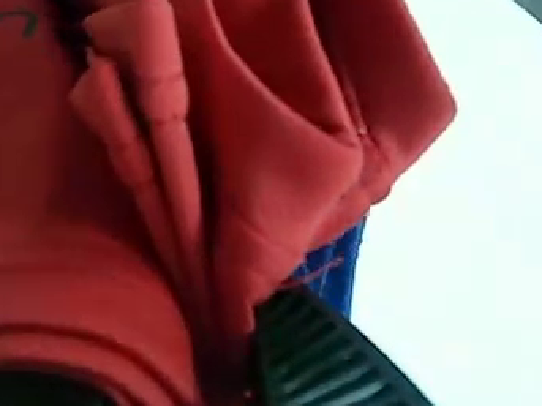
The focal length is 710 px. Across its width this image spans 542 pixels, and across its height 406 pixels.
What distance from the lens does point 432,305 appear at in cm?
37.9

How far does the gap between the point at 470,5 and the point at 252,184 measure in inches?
13.04

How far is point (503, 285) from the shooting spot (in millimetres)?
405

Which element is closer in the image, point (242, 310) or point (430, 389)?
point (242, 310)

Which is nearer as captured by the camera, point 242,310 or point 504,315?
point 242,310

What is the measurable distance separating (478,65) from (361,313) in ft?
0.515

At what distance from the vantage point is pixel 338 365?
0.102m

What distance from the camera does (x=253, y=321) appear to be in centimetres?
11.4

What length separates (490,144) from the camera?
0.405m

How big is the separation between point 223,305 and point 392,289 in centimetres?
26.4

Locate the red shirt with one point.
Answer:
[109,136]

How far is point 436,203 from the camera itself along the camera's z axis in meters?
0.384

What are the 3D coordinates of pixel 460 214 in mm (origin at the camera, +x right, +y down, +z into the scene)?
(102, 6, 392)

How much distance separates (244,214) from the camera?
11.2 cm

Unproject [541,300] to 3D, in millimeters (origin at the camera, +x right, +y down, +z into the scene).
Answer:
(153, 55, 419)

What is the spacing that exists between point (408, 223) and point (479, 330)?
0.074m

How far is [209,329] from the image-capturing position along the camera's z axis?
0.115m
